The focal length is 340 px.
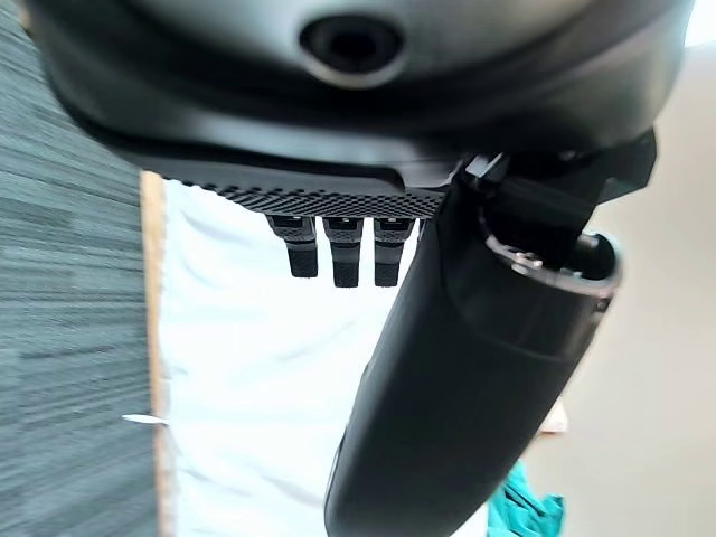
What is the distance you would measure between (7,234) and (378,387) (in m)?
0.768

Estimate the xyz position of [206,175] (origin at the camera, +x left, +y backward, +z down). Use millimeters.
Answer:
(30, -60, -19)

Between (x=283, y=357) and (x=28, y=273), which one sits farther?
(x=28, y=273)

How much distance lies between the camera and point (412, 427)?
2.47 inches

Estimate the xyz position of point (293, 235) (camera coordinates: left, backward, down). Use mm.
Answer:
(34, -144, -20)

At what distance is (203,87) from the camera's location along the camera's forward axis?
44 mm

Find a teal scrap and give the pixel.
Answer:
(536,506)

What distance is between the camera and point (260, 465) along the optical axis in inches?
12.63

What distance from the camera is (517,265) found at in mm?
52

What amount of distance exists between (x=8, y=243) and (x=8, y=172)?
4.73 inches

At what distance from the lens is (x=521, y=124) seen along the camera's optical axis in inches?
1.86

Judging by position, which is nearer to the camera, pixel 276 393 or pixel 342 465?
pixel 342 465

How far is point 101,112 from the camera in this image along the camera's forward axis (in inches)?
1.86

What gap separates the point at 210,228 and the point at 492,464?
343 mm

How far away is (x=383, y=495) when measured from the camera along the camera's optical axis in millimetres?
70

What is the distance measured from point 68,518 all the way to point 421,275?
0.825 m

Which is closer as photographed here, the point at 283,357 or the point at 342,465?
the point at 342,465

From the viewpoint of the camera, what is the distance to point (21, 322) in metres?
0.542
